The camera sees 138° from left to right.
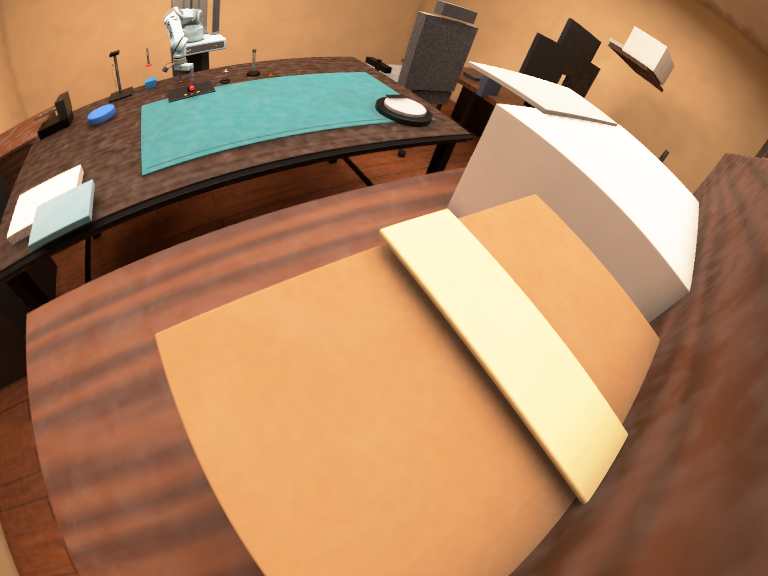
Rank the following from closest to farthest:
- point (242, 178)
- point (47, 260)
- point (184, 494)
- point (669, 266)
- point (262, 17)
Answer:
point (184, 494), point (669, 266), point (242, 178), point (47, 260), point (262, 17)

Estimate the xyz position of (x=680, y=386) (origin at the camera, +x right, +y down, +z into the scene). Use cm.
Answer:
(18.5, 6.2, 13.1)

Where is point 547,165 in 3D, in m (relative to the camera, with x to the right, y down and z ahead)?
(0.203, -0.152, 0.341)

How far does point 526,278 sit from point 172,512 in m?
0.37

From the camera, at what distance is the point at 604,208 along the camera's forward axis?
300 mm

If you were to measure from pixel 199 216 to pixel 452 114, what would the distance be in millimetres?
3109

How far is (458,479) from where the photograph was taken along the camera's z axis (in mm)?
128

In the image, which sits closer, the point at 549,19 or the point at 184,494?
the point at 184,494

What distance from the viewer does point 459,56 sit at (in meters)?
1.94

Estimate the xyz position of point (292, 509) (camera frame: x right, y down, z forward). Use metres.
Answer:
(-0.038, 0.091, 0.106)

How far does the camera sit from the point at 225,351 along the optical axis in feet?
0.45

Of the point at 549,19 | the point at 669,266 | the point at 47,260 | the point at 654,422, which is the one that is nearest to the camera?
the point at 654,422

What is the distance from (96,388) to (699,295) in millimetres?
629

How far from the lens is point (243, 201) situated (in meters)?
1.91

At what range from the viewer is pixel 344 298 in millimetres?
171

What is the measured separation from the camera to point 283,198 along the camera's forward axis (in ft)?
6.58

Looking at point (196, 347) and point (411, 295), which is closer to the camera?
point (196, 347)

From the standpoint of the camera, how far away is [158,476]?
8.40 inches

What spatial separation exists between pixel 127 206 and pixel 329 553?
0.95 meters

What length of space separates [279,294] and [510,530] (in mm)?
170

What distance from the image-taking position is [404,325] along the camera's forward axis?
0.17m

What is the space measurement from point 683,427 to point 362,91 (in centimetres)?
161.2

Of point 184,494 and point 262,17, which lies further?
point 262,17
